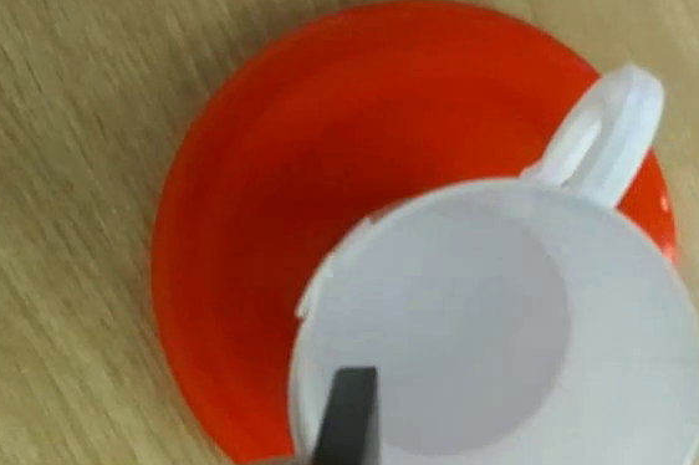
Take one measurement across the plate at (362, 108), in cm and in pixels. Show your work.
Real size: about 11.4 cm
Opposite edges: (171, 371), (475, 6)
Size in the image = sqrt((475 - 171)^2 + (371 - 6)^2) = 475 px
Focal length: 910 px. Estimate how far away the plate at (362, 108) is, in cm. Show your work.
Depth = focal length * real size / size in the image = 910 * 11.4 / 475 = 21.8 cm
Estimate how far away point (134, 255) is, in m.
0.22
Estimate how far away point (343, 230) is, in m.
0.22
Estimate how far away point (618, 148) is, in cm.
18.2
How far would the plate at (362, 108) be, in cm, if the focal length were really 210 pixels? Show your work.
Depth = focal length * real size / size in the image = 210 * 11.4 / 475 = 5.0 cm
